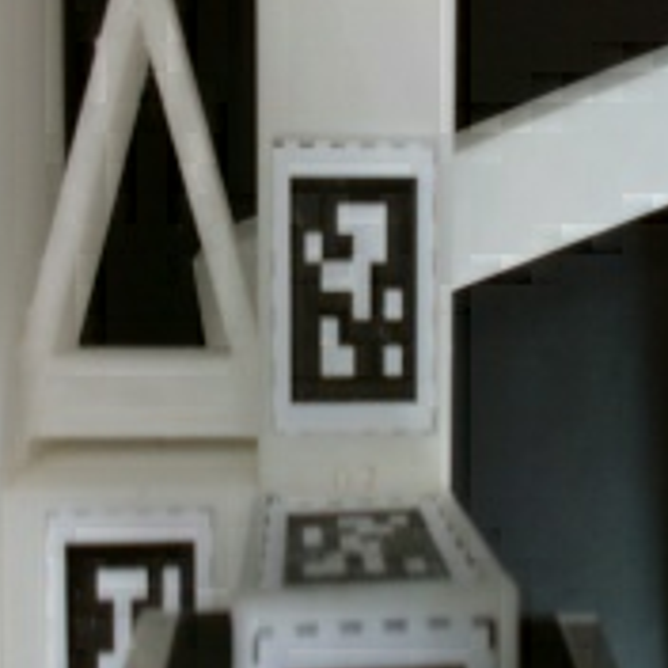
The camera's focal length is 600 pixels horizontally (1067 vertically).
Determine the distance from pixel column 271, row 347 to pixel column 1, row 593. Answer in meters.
0.058 m

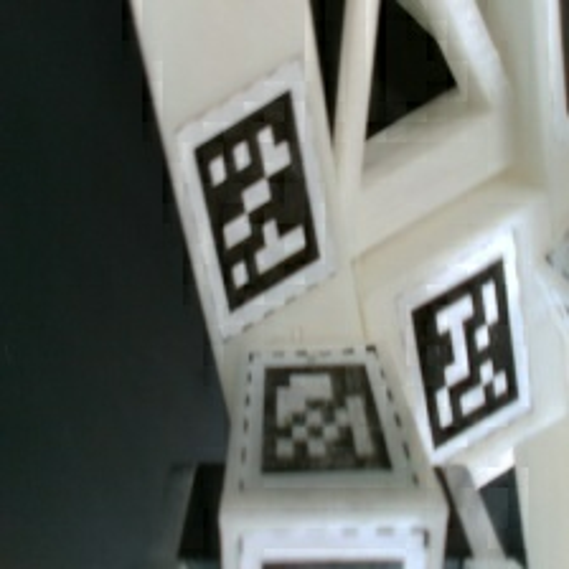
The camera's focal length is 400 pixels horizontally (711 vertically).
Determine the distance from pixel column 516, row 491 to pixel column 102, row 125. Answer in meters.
0.218 m

